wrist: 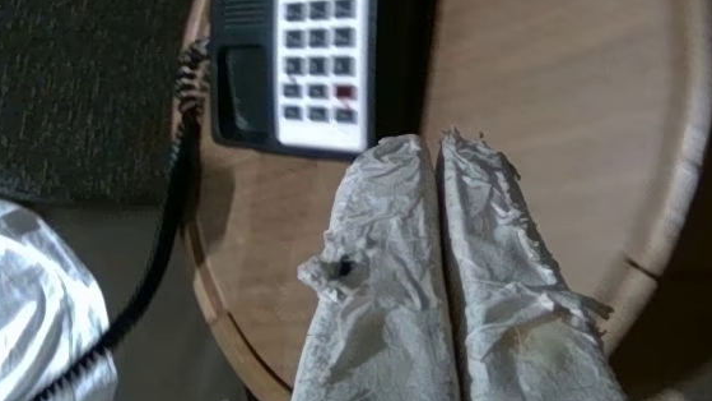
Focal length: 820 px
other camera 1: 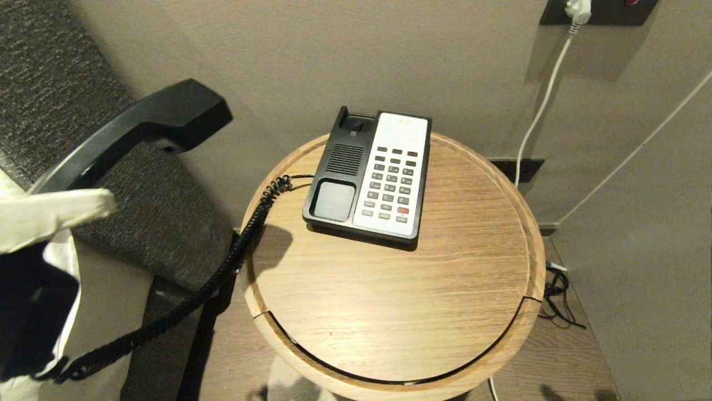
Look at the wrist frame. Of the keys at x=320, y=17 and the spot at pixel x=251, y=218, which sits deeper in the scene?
The spot at pixel x=251, y=218
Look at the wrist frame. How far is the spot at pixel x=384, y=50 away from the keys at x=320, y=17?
0.044 metres
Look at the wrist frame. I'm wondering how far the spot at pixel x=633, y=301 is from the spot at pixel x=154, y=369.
0.654 metres
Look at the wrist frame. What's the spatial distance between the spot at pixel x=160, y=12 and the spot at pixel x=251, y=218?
0.462 metres
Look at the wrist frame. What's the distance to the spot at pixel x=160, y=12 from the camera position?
0.916 metres
